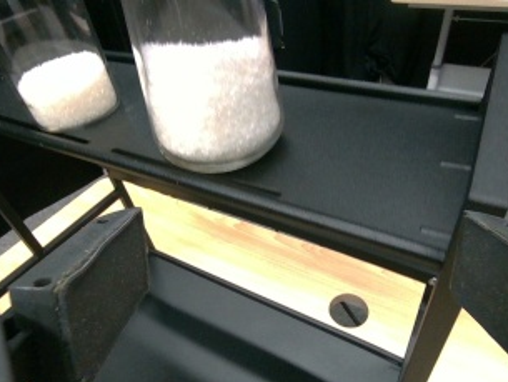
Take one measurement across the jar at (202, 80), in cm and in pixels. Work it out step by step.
Physical size ≈ 5.5 cm
Opposite edges: (143, 91), (273, 67)
Size in the image = √((273 - 143)² + (91 - 67)²) = 132 px
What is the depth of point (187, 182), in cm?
15.4
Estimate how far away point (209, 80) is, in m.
0.137
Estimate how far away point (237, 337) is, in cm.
40.0
